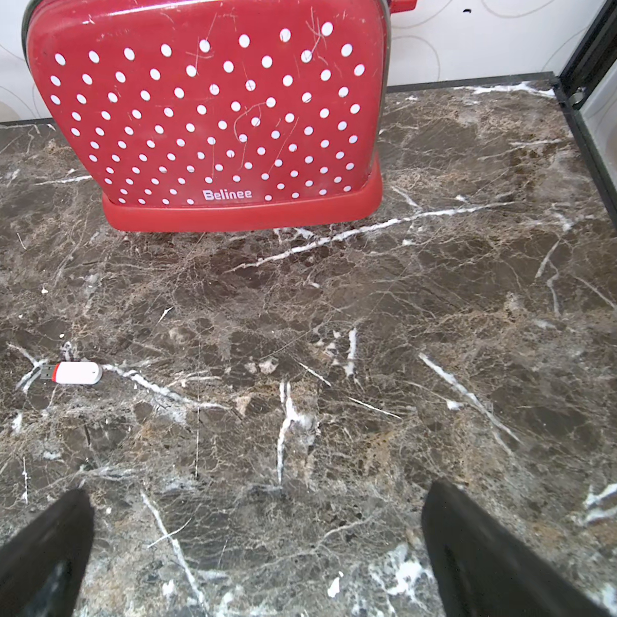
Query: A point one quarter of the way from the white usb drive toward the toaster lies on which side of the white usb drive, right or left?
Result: right
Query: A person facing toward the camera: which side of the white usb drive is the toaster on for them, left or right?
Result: left
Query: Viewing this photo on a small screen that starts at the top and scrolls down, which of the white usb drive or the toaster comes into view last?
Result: the white usb drive
